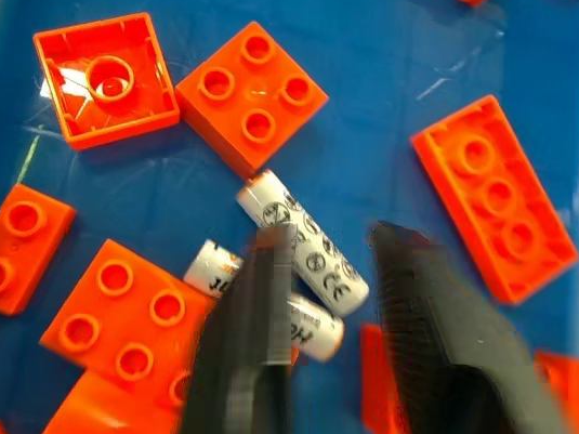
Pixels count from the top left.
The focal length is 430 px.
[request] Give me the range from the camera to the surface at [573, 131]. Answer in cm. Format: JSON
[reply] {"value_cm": 16.5}
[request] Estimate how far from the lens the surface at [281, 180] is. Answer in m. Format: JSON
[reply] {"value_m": 0.135}
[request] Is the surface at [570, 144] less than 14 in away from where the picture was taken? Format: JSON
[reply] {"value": true}
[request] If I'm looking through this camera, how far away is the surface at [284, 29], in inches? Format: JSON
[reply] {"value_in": 5.6}
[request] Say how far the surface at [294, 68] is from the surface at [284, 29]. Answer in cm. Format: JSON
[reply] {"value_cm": 2.5}
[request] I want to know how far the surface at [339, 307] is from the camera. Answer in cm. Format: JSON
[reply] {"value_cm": 12.6}
